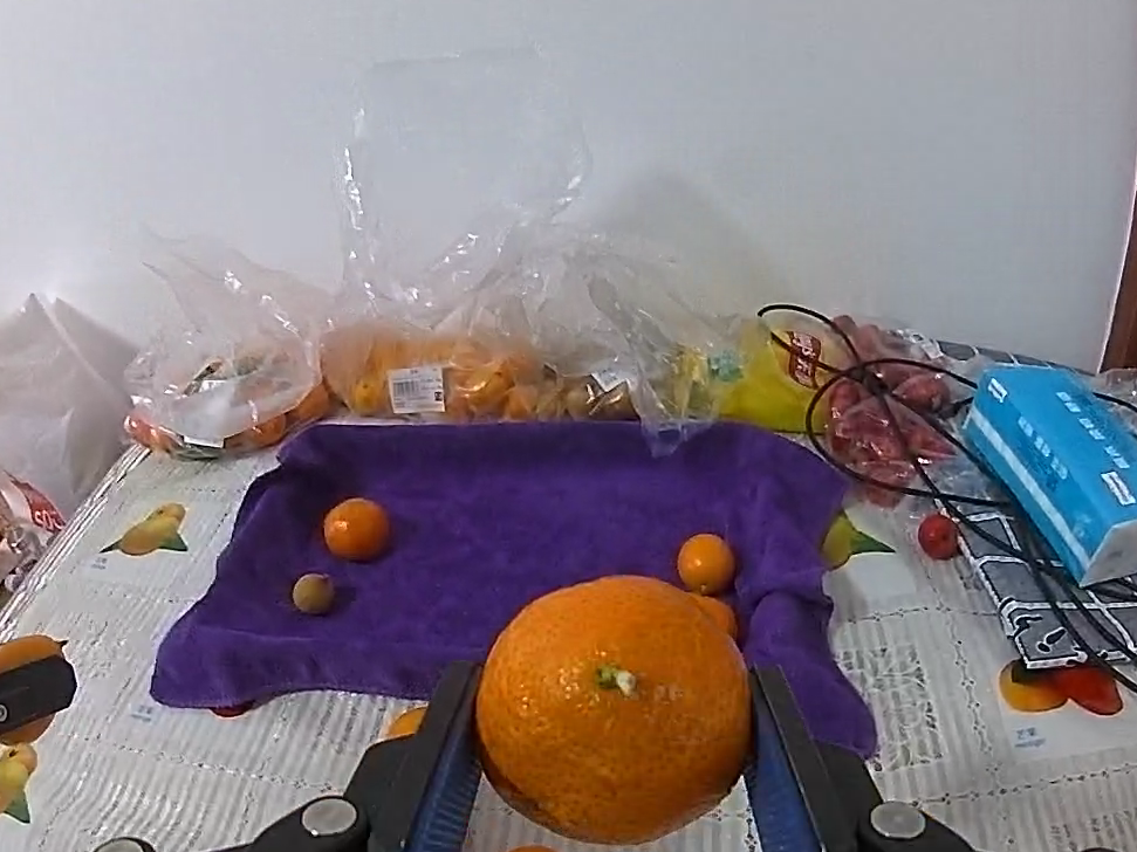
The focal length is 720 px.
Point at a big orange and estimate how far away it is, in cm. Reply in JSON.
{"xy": [615, 688], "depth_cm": 9.5}
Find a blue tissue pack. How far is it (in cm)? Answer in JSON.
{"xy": [1083, 478], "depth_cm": 36.5}
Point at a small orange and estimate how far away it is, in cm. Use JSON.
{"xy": [355, 530], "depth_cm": 42.9}
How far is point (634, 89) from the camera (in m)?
0.510
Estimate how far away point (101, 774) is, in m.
0.312
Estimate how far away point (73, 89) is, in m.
0.489
